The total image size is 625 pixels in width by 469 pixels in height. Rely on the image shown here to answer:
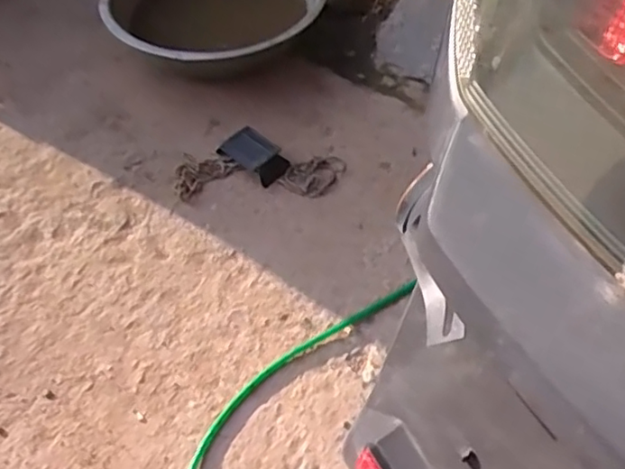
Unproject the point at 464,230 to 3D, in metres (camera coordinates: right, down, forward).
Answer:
(0.056, -0.002, 0.228)

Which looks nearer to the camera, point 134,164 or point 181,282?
point 181,282

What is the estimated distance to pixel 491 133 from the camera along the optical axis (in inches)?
9.00

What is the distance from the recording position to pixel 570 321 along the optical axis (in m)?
0.205

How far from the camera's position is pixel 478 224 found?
22.5 cm

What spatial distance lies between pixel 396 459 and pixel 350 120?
2.329ft

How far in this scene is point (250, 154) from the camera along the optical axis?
0.926 m

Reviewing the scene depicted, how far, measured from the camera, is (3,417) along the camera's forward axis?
2.350 feet

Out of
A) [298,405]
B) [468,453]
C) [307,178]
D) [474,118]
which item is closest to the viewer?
[474,118]

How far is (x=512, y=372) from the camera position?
0.712 feet

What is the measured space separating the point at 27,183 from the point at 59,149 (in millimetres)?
72

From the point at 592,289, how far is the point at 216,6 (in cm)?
112.2

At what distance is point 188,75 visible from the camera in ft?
3.128

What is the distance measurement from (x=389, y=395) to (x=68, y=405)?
18.70 inches

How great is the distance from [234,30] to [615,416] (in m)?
1.165

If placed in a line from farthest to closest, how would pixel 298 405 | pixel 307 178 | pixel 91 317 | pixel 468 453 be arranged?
pixel 307 178 → pixel 91 317 → pixel 298 405 → pixel 468 453

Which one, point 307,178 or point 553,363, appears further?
point 307,178

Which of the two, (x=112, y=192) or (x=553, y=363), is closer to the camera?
(x=553, y=363)

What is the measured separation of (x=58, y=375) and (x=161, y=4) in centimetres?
68.9

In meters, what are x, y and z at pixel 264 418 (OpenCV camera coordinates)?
(-0.055, 0.210, 0.702)

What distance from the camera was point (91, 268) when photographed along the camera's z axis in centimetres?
83.3

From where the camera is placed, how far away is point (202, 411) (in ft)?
2.336

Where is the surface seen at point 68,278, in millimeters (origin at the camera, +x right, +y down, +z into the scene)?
(-328, 59, 826)
